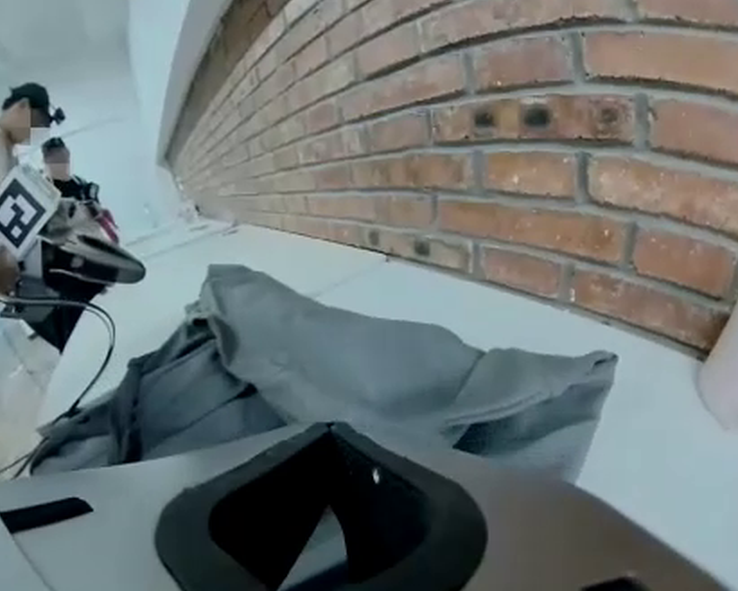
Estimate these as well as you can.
**Quick one: depth of the spot at (128, 279) in cm?**
around 24.0 cm

**Is the spot at (246, 60) farther from the camera than the spot at (568, 241)?**
yes

**Tell me the distance from the viewpoint to the spot at (135, 194). Answer in cm.**
around 225.8 cm

